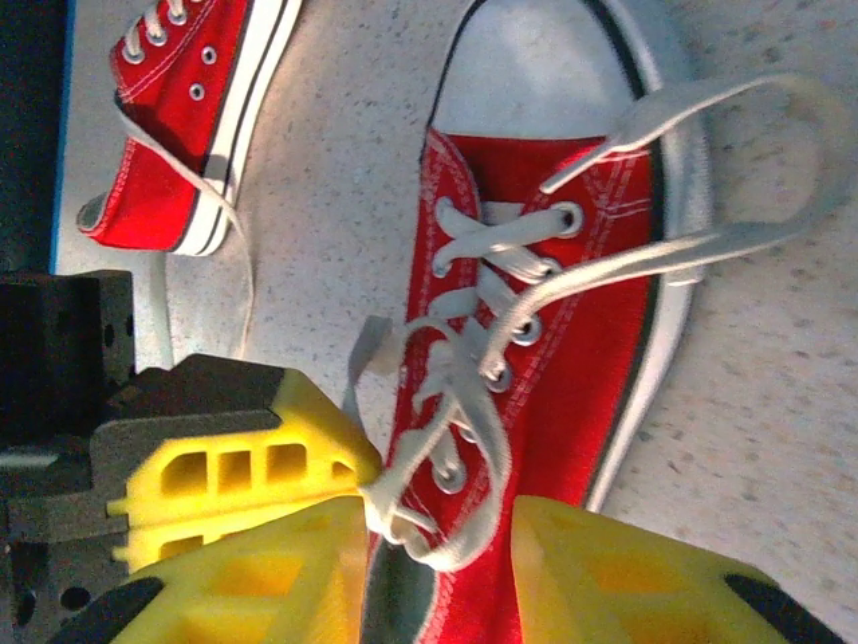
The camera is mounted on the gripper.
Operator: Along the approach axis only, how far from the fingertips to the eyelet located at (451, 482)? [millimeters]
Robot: Approximately 39 mm.
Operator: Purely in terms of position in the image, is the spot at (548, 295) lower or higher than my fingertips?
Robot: The spot at (548, 295) is higher in the image.
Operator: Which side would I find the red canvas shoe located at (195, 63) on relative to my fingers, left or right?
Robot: Looks like left.
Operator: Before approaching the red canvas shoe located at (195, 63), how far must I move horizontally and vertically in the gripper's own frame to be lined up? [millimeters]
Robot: Shift 123 mm left and 75 mm up.
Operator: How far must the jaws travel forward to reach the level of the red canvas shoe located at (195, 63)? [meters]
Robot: That'd be 0.229 m.
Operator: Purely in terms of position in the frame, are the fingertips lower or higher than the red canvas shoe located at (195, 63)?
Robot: In the frame, the fingertips appear lower than the red canvas shoe located at (195, 63).
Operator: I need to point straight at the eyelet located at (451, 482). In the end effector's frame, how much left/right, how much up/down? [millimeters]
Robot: It's 4 mm right and 26 mm down in the gripper's frame.
